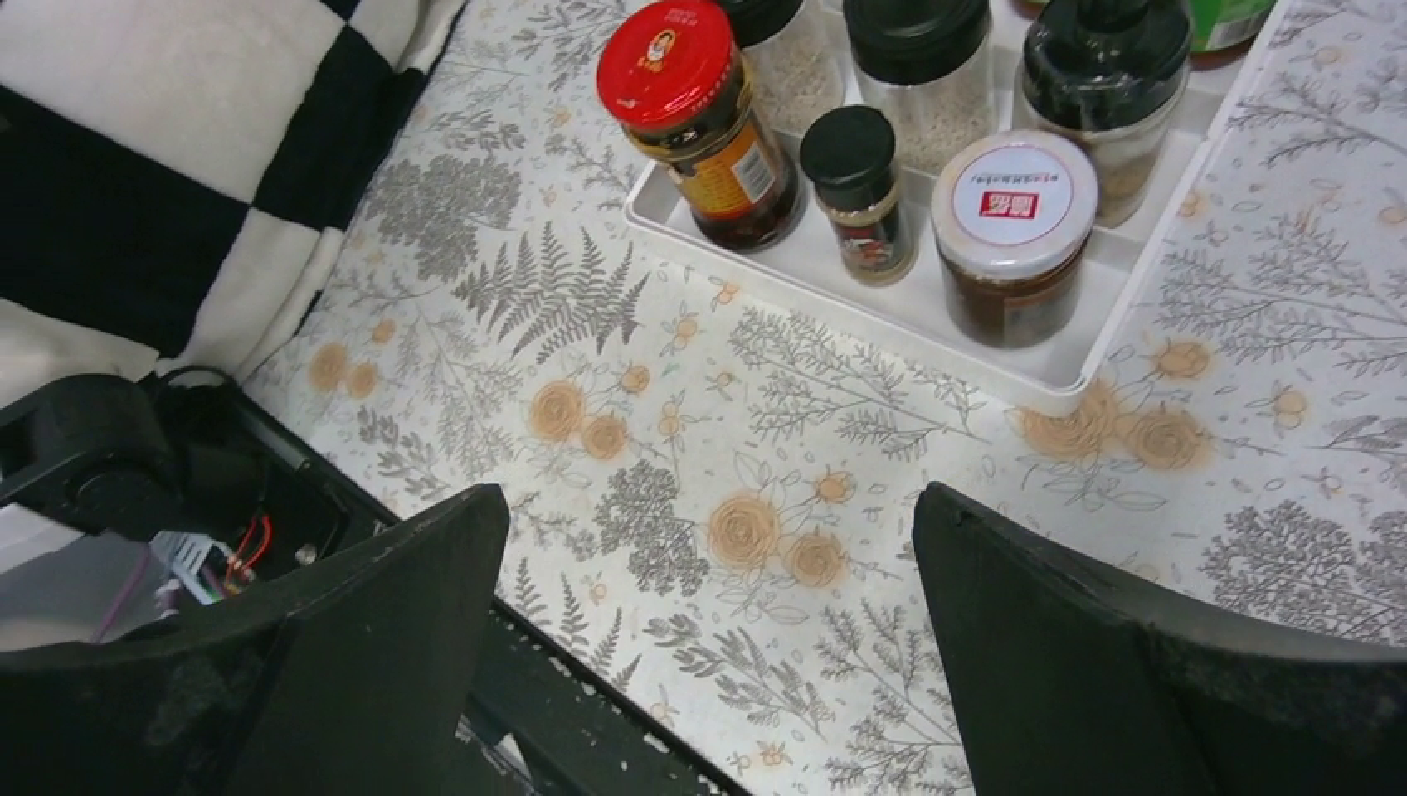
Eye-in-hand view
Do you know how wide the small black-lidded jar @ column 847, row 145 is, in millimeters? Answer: Approx. 36 mm
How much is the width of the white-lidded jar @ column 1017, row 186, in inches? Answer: Approx. 2.1 in
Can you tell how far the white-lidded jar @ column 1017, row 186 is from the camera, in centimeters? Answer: Approx. 27.9 cm
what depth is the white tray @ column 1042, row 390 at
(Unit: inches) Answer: Approx. 12.3 in
